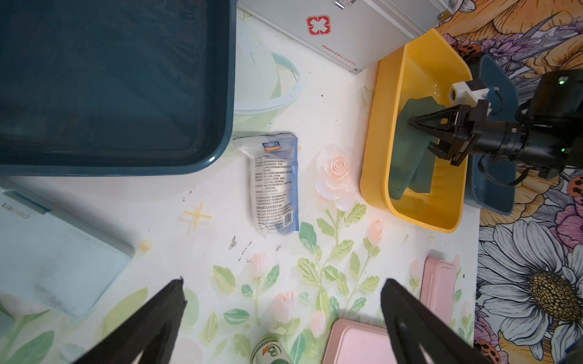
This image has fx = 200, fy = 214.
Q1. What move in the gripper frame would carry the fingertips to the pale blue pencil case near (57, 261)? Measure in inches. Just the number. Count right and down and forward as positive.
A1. (-8.3, 2.5, 2.9)

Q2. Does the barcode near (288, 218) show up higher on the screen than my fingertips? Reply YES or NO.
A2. YES

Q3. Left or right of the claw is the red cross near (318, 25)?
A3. right

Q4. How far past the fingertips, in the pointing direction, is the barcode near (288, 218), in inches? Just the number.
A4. 6.9

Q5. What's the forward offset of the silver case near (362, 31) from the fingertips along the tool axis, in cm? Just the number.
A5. 28.9

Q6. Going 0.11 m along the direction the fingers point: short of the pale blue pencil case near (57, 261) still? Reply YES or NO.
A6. NO

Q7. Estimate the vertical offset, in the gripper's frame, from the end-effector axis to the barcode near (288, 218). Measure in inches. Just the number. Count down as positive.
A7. 3.7

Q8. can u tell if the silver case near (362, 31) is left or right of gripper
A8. right

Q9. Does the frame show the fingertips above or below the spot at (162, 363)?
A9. above

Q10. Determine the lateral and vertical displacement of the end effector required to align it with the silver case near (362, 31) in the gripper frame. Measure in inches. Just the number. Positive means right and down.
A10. (4.4, -5.1)

